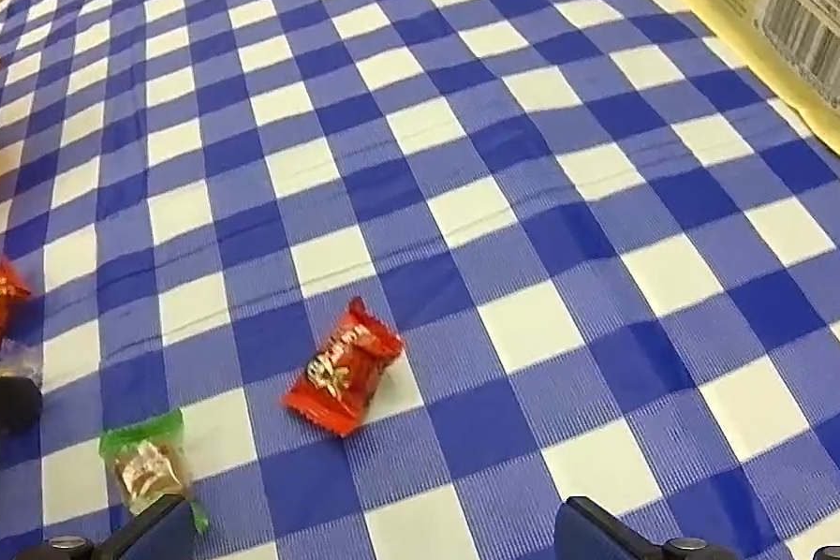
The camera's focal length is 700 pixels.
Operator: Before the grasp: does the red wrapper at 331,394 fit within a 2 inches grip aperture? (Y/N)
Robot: Y.
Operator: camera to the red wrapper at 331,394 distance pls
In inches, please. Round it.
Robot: It's roughly 8 inches from the lens.
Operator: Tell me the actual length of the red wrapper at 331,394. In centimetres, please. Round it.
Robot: 4 centimetres or so.
